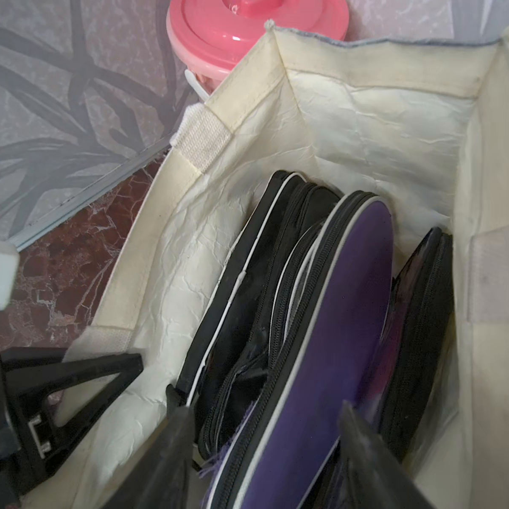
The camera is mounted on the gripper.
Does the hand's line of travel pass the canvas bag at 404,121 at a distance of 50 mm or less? no
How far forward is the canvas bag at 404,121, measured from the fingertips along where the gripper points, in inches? 5.6 in
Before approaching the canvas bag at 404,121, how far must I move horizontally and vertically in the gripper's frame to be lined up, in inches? 3.5 in to the right, 3.1 in up
